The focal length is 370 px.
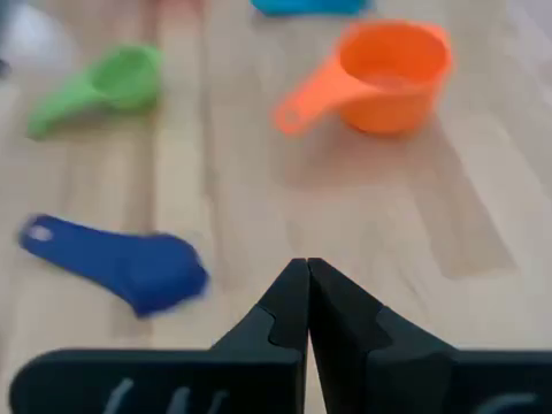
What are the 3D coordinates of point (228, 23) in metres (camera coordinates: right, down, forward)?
(-0.051, -0.195, 0.394)

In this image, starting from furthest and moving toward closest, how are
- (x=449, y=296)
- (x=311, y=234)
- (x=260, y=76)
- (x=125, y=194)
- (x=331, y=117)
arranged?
(x=260, y=76) → (x=331, y=117) → (x=125, y=194) → (x=311, y=234) → (x=449, y=296)

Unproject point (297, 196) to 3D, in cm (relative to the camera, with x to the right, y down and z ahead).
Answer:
(1.5, -0.8, 27.5)

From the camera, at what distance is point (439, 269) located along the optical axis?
9.42 inches

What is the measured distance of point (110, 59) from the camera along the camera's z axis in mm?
329

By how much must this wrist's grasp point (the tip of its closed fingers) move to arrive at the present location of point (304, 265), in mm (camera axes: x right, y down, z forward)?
(-1, -3, -9)

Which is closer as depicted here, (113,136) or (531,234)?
(531,234)

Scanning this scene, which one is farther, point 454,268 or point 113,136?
point 113,136

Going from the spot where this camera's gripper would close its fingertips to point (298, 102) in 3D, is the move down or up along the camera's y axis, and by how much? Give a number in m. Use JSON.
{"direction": "up", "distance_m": 0.092}

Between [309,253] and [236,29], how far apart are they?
10.45 inches

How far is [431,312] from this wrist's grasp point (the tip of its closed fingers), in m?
0.151

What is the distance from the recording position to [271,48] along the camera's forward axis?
36.7 centimetres

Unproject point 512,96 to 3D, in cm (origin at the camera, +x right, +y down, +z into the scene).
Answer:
(20.0, -9.4, 31.6)

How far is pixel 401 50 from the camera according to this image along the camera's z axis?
29.5 cm

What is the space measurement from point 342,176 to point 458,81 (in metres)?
0.149

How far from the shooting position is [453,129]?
300mm

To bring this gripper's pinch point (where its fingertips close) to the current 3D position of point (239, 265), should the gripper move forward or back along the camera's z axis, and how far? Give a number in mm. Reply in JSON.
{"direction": "forward", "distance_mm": 139}

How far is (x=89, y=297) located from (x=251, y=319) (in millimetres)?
214

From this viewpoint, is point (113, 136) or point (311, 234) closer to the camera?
point (311, 234)

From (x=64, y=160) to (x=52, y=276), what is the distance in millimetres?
105

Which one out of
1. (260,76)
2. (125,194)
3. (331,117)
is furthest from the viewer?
(260,76)

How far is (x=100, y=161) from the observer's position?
0.303 m

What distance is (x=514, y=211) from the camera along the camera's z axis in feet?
0.848

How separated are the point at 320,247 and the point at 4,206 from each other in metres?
0.248

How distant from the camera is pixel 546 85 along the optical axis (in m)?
0.320

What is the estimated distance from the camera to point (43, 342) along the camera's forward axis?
0.228 metres

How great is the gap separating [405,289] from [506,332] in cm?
6.0
